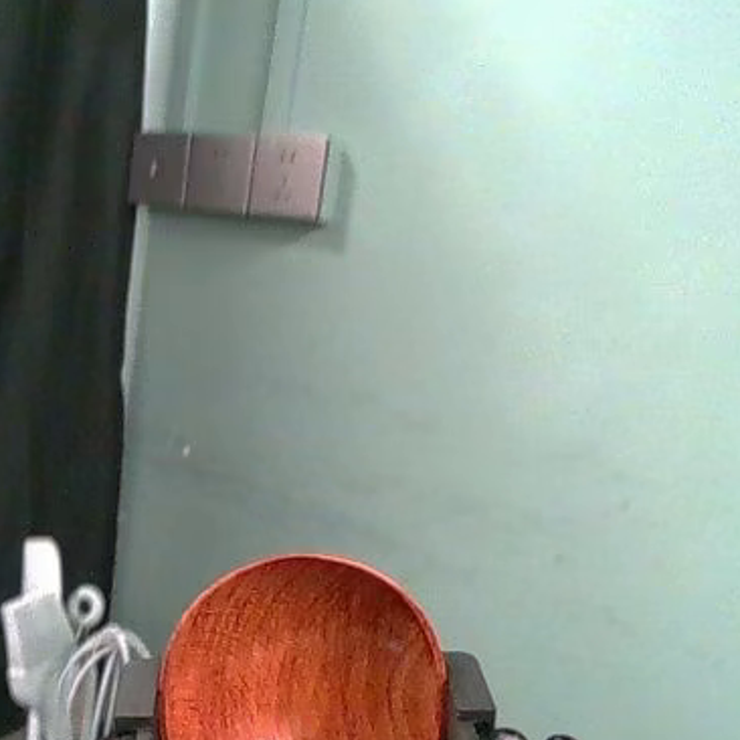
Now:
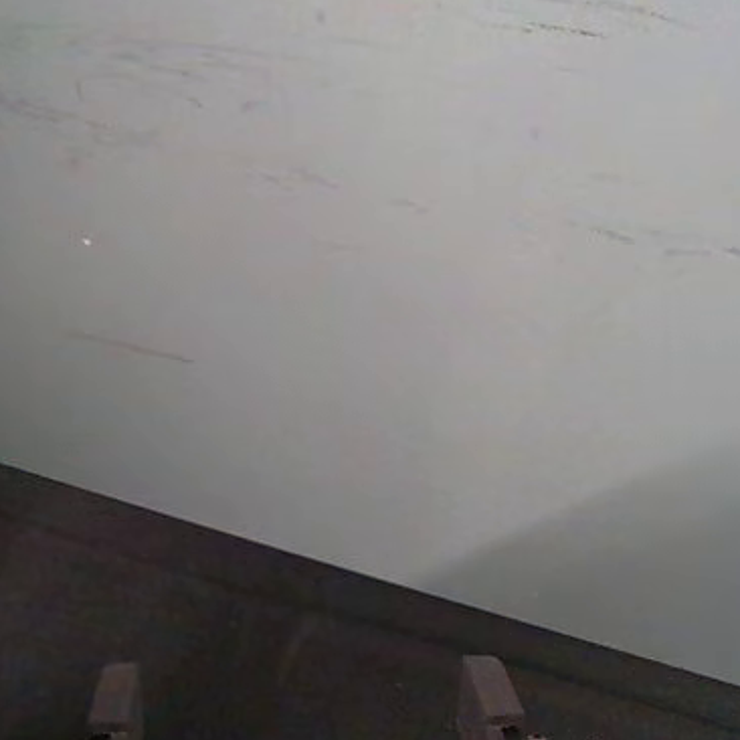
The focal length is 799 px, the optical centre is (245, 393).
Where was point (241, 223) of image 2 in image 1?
[552, 652]
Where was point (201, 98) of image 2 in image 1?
[522, 551]
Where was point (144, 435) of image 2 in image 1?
out of view
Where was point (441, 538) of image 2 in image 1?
out of view
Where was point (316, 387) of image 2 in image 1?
out of view
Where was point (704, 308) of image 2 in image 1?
out of view
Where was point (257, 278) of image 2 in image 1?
[564, 700]
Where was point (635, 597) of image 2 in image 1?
out of view
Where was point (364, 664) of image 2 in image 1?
out of view
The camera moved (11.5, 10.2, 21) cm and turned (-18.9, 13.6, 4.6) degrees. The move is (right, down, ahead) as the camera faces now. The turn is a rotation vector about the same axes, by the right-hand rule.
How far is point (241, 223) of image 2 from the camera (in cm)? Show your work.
Match in image 1: (552, 652)
Lens distortion: small
With the camera's turn undone = (552, 652) rotated by (18.9, -13.6, -4.6) degrees = (347, 357)
Disparity in y = 357 − 223 = 134 px
Pixels from centre = 357 − 393 = -36 px
Depth = (focal length × move down − pixels from centre × move ahead) ÷ disparity = (799 × 10.2 − (-36) × 21) ÷ 134 = (8149.8 − (-756)) ÷ 134 = 8905.8 ÷ 134 = 66.5 cm
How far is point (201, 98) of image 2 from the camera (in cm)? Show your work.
Match in image 1: (522, 551)
Lens distortion: small
With the camera's turn undone = (522, 551) rotated by (18.9, -13.6, -4.6) degrees = (320, 269)
Disparity in y = 269 − 98 = 171 px
Pixels from centre = 269 − 393 = -124 px
Depth = (focal length × move down − pixels from centre × move ahead) ÷ disparity = (799 × 10.2 − (-124) × 21) ÷ 171 = (8149.8 − (-2604)) ÷ 171 = 10753.8 ÷ 171 = 62.9 cm
